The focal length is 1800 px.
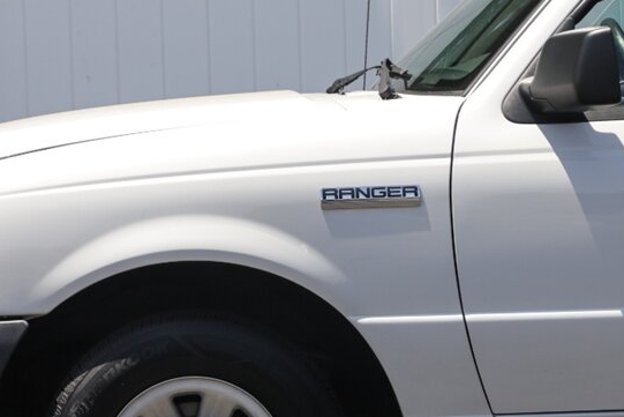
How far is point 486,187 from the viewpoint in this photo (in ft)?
15.7

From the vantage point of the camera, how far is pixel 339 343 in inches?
202

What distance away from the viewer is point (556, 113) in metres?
4.81

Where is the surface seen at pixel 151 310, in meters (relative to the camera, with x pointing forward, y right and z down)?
(5.03, -0.45, 0.28)

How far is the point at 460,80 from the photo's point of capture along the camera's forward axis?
16.5 feet

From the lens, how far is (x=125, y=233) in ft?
15.6

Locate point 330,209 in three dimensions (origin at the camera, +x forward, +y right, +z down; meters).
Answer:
(4.78, 0.05, 0.00)

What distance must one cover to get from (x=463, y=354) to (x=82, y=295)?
1.04 m

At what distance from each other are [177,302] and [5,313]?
0.52 meters

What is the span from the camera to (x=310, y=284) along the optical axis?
15.7 ft

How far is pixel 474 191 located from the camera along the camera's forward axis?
4.79m

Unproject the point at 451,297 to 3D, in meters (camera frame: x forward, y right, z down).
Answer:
(4.81, 0.37, 0.24)

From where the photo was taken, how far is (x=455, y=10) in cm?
558

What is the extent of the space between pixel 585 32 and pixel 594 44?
0.04 metres

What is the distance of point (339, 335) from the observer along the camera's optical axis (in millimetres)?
5104
